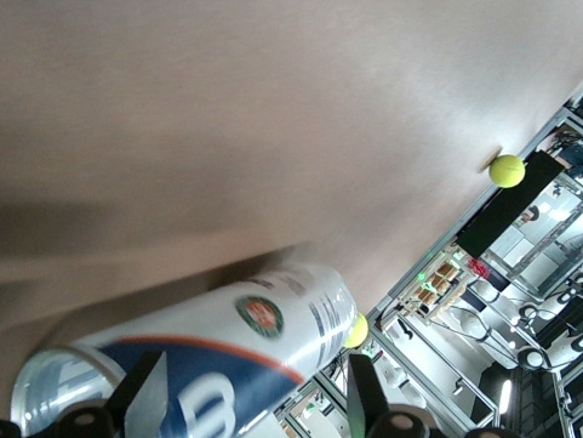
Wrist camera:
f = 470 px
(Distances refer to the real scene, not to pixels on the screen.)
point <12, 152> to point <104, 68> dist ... 1.1 in
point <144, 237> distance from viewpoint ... 6.9 in
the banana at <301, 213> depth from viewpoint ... not visible
